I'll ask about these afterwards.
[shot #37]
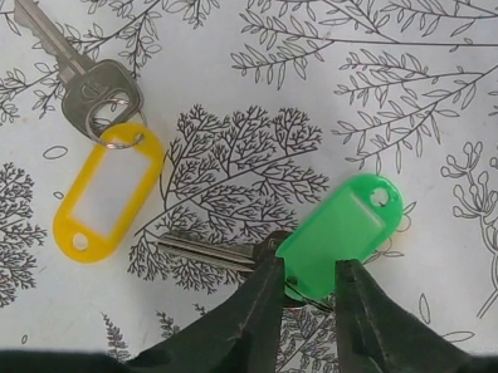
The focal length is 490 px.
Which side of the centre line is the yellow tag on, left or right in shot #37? Left
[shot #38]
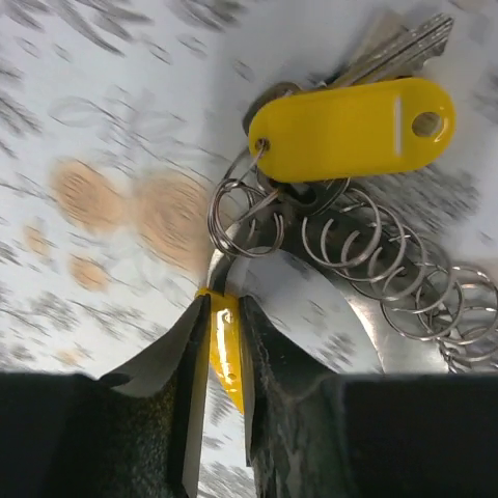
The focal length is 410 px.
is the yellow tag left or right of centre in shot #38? Right
